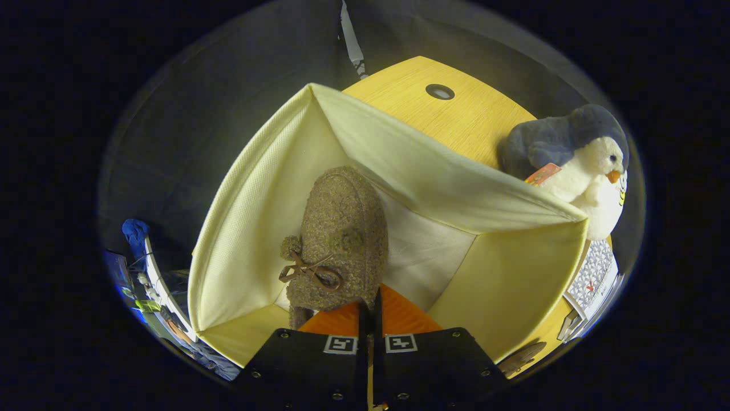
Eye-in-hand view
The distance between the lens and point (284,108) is 3.3 inches.
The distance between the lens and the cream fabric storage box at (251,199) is 4.1 inches.
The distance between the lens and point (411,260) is 9.2 inches.
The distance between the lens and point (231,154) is 21.2 inches.
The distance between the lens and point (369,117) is 3.6 inches.
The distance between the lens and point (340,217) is 4.8 inches.
